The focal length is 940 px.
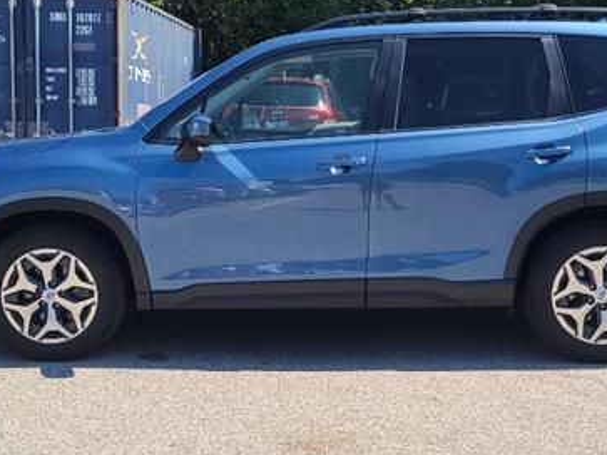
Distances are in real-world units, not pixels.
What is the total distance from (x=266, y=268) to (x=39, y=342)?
4.45 ft

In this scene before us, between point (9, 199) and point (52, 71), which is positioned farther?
point (52, 71)

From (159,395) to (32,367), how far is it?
3.10ft

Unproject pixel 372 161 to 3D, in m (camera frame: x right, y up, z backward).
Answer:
(0.38, 0.36, -5.13)

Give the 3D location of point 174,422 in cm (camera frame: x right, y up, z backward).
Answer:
(-61, -92, -443)

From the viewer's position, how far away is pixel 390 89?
5284 millimetres

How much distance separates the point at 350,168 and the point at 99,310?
1.62 meters

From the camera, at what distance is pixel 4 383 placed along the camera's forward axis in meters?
5.05

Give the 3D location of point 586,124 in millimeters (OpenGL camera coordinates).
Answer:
(1566, 570, -5164)

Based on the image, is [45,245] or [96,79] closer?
[45,245]

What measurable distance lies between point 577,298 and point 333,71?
6.22ft

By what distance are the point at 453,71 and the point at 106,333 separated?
2.47 meters

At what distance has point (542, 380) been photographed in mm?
4979

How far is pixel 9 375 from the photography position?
5196 millimetres

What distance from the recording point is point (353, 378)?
5.06 m

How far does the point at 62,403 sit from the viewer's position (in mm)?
4712

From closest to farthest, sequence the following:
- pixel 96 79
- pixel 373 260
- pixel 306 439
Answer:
pixel 306 439 < pixel 373 260 < pixel 96 79

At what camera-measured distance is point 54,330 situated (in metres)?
5.34

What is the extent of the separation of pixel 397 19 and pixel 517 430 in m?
2.63

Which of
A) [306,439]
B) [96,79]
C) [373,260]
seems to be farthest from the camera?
[96,79]

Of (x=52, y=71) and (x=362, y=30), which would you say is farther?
(x=52, y=71)

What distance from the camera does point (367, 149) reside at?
5.15m

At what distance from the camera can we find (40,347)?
210 inches
